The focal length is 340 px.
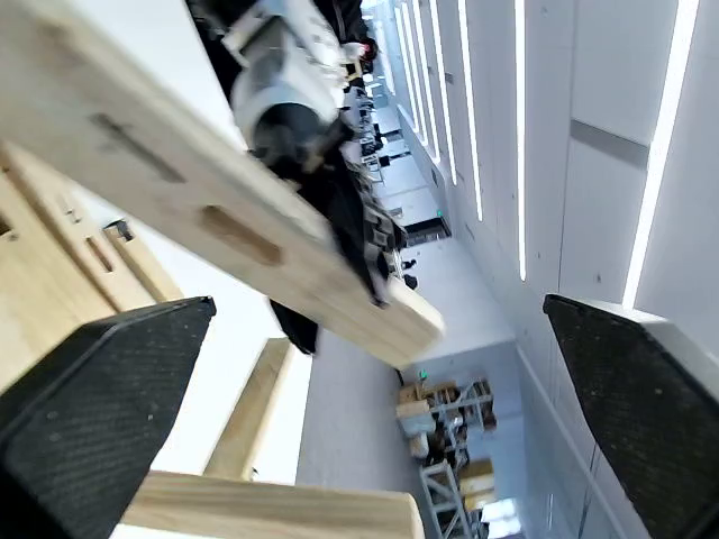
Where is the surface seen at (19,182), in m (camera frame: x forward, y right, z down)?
(0.230, -0.242, -0.071)

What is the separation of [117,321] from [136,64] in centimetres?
12.7

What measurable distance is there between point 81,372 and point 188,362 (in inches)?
1.09

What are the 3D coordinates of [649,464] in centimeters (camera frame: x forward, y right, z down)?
(6.0, 4.9, 3.2)

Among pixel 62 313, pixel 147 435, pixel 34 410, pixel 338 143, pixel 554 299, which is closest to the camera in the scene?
pixel 34 410

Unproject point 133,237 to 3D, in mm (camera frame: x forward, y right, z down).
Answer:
(328, -230, -47)

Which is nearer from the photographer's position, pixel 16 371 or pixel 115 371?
pixel 115 371

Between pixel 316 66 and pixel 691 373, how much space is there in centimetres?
26.6

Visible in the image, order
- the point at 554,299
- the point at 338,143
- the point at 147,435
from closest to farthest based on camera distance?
the point at 147,435 < the point at 554,299 < the point at 338,143

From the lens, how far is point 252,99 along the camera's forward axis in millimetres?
213

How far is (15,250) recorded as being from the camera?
0.23 meters

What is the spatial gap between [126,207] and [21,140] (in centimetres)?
4.6

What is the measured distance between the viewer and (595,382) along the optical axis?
0.248 feet

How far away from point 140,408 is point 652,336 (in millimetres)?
96

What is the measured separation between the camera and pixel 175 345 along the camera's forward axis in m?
0.08

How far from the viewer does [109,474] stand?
0.06 m

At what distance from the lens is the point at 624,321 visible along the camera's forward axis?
0.06m

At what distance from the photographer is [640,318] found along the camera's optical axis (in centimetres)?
6.4

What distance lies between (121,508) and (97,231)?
11.36 inches

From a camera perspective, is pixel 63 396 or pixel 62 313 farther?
pixel 62 313

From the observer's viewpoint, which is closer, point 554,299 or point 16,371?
point 554,299

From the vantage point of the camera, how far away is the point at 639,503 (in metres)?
0.07

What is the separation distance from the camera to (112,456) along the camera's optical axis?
64 millimetres
